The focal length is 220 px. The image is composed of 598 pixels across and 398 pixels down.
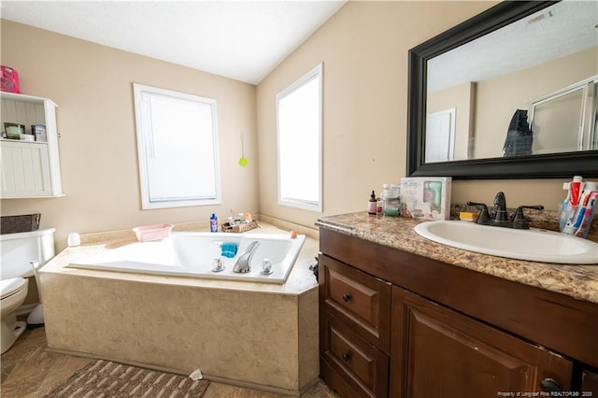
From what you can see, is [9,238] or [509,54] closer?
[509,54]

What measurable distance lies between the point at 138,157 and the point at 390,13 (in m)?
2.43

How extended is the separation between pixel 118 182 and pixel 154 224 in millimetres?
525

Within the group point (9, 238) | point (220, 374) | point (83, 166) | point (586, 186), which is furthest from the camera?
point (83, 166)

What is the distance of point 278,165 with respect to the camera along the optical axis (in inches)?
97.6

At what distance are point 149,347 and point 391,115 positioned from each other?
6.74ft

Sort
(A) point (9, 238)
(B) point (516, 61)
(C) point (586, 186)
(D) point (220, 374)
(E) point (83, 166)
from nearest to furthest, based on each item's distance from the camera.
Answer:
(C) point (586, 186)
(B) point (516, 61)
(D) point (220, 374)
(A) point (9, 238)
(E) point (83, 166)

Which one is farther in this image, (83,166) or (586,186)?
(83,166)

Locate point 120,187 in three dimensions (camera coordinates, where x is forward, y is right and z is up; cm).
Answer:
(212, -175, 11)

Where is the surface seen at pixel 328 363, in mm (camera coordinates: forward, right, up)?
(1153, 157, -878)

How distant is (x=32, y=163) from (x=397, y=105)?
8.85 ft

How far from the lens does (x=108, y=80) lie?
2012mm

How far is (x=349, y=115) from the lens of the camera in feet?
5.17

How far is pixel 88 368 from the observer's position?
4.49 feet

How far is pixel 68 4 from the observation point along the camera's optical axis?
151 centimetres

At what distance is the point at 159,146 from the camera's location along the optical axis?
2301 mm

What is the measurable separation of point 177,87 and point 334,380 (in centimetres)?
287

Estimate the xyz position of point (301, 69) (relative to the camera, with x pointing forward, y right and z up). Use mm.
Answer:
(2012, 22, 1201)

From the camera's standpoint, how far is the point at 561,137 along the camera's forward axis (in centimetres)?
79

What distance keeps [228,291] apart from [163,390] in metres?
0.70

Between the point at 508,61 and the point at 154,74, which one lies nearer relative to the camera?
the point at 508,61

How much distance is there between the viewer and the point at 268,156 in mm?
2674

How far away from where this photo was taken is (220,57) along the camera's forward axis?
2.16 metres
